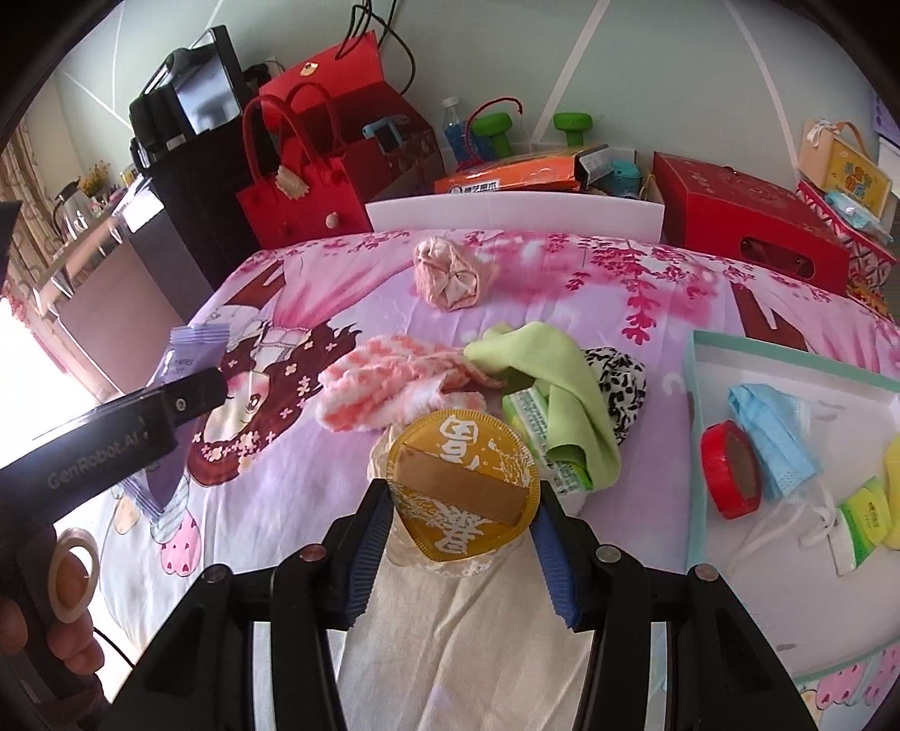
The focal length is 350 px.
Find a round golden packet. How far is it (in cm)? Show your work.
Pixel: (442, 516)
Edge pixels: (438, 412), (490, 550)
Size in the image = √((490 − 438)² + (550 − 412)²) = 147 px
True size ≈ 4.9 cm
Distance = focal length × true size ÷ size in the image = 350 × 4.9 ÷ 147 = 11.7 cm
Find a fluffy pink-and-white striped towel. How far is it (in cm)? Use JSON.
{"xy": [395, 379], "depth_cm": 19.1}
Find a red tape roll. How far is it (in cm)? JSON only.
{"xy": [729, 460], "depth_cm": 13.3}
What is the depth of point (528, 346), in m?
0.187
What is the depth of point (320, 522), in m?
0.200
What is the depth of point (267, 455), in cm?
24.1
